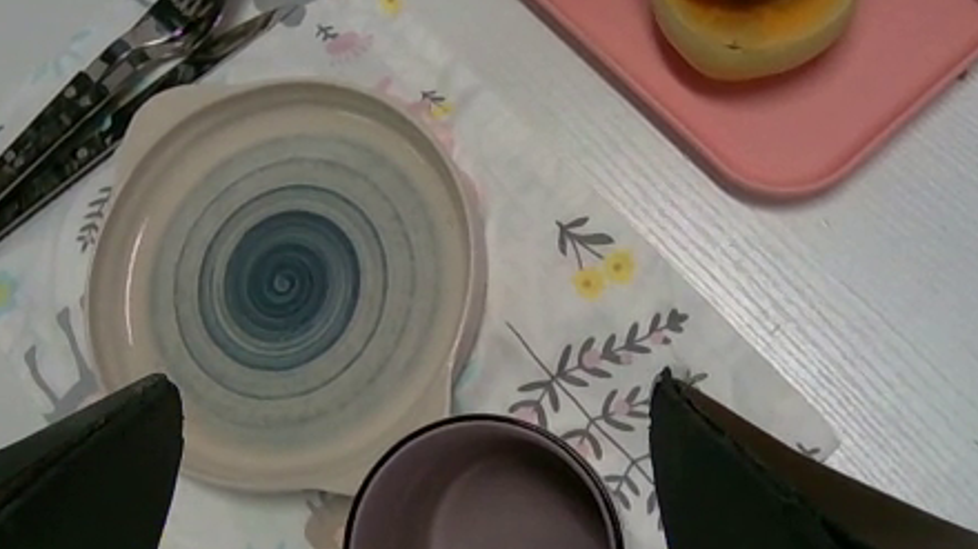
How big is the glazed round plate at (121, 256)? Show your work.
Real size ≈ 18.7 cm
Opposite edges: (281, 493), (291, 82)
Size in the image = √((291 - 281)² + (493 - 82)²) = 411 px
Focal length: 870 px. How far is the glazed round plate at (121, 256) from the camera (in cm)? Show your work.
Depth = focal length × real size / size in the image = 870 × 18.7 / 411 = 39.6 cm
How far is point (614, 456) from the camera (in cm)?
34.7
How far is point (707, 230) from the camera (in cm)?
35.9
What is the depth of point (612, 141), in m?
0.378
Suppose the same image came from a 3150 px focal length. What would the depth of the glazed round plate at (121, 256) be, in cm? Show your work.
Depth = focal length × real size / size in the image = 3150 × 18.7 / 411 = 143.3 cm
